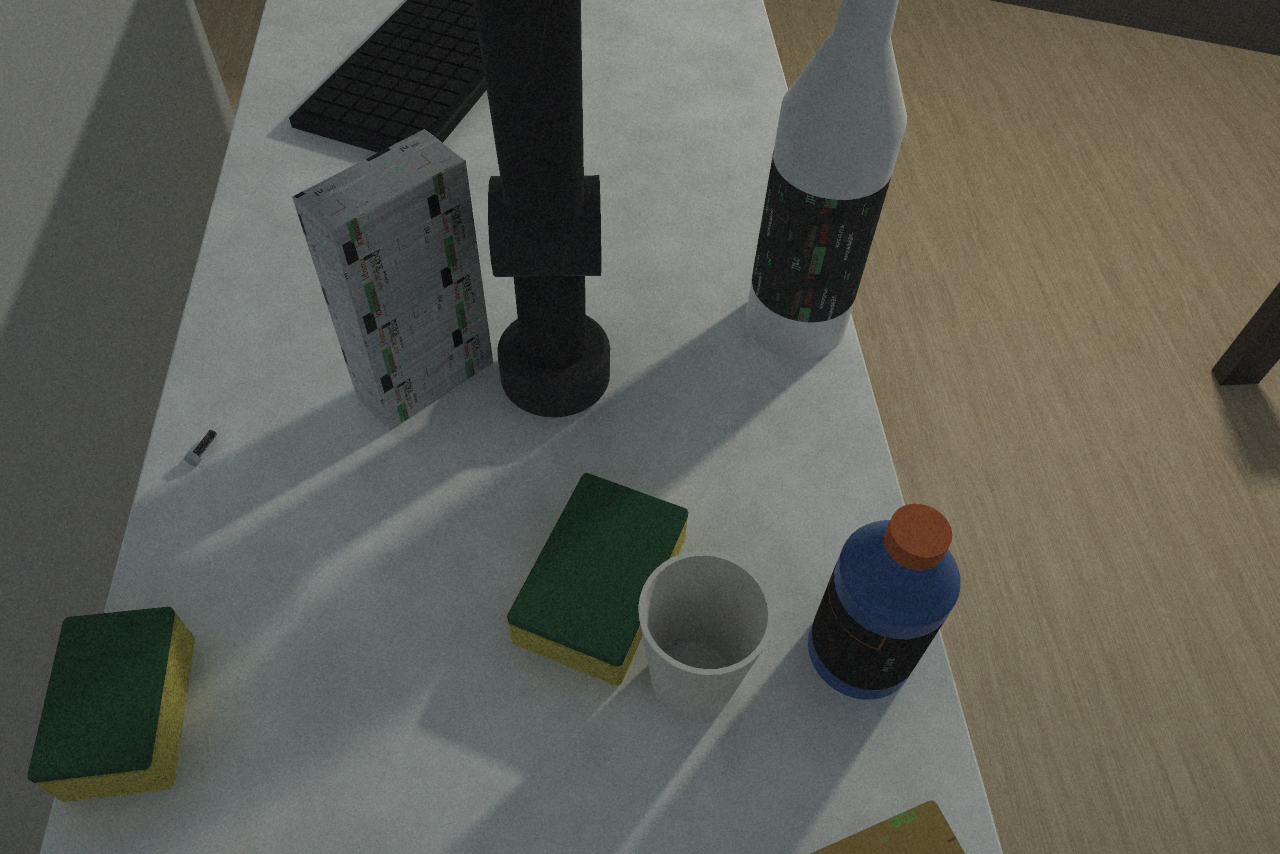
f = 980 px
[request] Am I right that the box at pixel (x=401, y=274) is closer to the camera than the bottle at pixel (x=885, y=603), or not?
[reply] Nope.
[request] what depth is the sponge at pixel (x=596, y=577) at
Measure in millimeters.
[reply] 572 millimeters.
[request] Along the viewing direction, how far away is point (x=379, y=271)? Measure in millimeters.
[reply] 571 millimeters.
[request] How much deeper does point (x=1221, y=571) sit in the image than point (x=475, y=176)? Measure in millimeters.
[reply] 827 millimeters.
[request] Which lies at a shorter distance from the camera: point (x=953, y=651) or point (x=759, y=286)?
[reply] Point (x=759, y=286).
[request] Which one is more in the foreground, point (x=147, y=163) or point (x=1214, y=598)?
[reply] Point (x=147, y=163).
